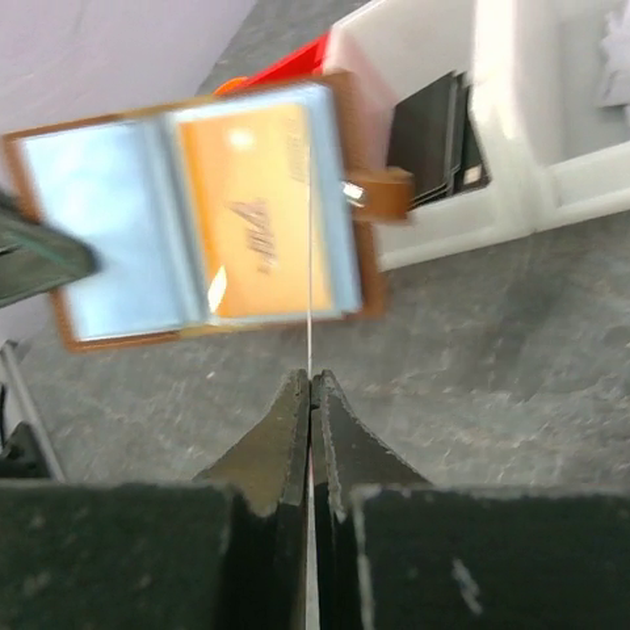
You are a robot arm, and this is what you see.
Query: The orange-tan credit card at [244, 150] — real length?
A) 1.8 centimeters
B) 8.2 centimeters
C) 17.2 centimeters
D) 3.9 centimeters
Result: B
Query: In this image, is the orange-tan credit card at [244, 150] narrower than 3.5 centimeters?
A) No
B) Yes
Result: A
